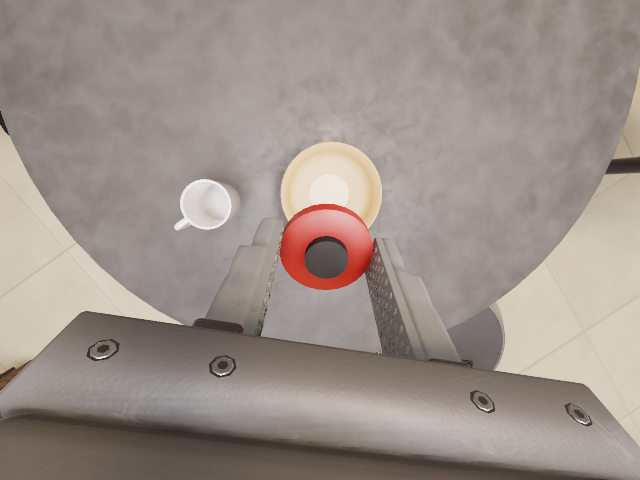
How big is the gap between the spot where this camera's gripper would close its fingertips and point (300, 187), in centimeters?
44.3

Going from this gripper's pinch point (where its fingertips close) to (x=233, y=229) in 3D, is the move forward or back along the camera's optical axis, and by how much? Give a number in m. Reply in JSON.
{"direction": "forward", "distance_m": 0.449}

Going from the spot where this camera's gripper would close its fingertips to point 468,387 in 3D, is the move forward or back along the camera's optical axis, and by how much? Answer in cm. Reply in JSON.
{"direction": "back", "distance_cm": 8.9}

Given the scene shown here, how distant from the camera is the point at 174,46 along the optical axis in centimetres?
54.3

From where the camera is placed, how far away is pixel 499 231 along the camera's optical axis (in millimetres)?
637

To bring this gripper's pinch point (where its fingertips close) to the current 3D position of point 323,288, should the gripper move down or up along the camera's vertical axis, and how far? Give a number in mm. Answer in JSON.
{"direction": "down", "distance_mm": 21}

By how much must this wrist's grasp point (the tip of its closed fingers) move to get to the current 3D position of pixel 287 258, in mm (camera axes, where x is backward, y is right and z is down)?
(7, -18, 6)

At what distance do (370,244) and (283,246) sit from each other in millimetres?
40

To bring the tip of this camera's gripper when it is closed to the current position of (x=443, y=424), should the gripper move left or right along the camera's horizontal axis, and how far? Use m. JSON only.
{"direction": "right", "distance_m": 0.019}

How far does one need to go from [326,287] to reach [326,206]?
1.63 inches

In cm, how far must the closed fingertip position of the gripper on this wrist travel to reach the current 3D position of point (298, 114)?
48.5

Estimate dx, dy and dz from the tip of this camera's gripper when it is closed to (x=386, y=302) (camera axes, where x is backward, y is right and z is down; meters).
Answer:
(0.038, 0.022, 0.020)

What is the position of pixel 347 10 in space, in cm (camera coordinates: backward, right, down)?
(-55.1, 4.9, -40.7)

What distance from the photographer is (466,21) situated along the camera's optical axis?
0.57m

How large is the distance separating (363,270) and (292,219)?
4.2cm

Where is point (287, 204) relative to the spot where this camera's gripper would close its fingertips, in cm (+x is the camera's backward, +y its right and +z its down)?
(-40.7, -6.1, -6.7)

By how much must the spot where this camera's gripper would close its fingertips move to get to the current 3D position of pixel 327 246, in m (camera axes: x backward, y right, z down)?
(0.016, 0.000, 0.000)

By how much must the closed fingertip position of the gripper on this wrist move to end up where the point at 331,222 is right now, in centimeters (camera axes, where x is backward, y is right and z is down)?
(1.6, 0.2, -1.1)

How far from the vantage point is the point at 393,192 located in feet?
2.00

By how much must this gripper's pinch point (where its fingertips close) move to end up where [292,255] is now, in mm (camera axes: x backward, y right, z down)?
(8, -16, 4)
